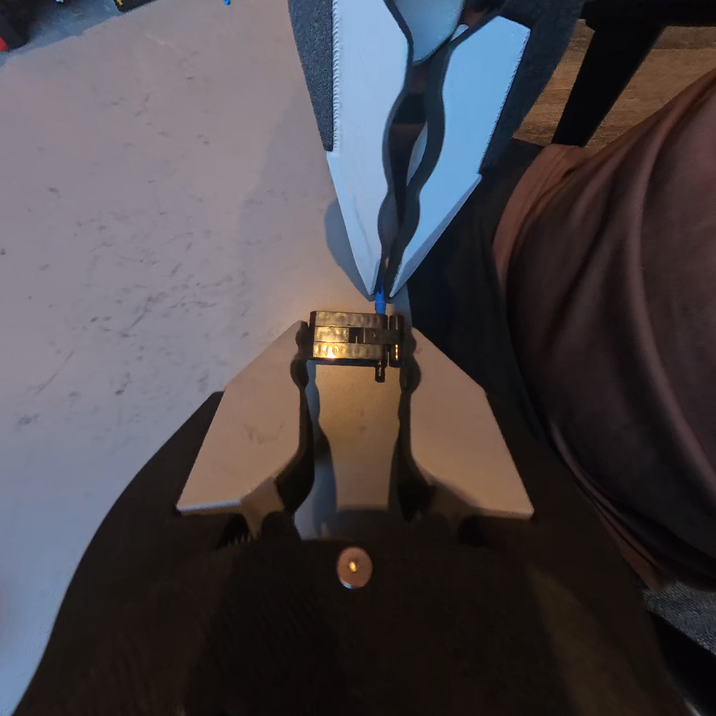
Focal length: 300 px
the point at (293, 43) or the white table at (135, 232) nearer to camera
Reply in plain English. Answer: The white table at (135, 232), by the look of it.
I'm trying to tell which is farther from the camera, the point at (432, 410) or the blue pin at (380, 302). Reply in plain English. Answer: Farther: the blue pin at (380, 302)
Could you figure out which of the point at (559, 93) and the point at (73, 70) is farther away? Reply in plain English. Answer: The point at (559, 93) is deeper.
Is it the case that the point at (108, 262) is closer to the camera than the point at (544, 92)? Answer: yep
